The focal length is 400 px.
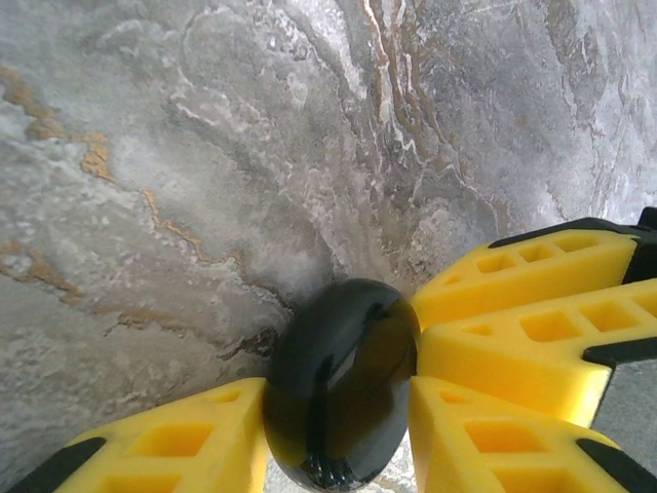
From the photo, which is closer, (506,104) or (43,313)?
(43,313)

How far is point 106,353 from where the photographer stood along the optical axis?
0.07 meters

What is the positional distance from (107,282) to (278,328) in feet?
0.14

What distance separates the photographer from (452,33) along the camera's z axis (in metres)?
0.13

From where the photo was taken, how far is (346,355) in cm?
8.1

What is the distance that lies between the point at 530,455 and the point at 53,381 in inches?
3.02

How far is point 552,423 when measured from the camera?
0.215 ft

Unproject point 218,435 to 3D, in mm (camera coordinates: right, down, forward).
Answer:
(-18, 31, 65)

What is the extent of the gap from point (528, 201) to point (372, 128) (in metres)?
0.12

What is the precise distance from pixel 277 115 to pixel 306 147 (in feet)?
0.04

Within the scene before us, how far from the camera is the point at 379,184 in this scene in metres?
0.12

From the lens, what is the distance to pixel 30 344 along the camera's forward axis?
0.210ft

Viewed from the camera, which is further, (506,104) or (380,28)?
(506,104)

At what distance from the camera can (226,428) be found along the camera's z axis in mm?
67

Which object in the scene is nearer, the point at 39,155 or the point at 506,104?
the point at 39,155

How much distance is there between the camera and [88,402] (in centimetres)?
7.2

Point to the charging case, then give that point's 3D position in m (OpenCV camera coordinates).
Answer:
(344, 349), at (0.004, 0.021, 0.081)

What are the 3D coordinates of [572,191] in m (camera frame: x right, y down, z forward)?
(0.145, -0.033, 0.236)
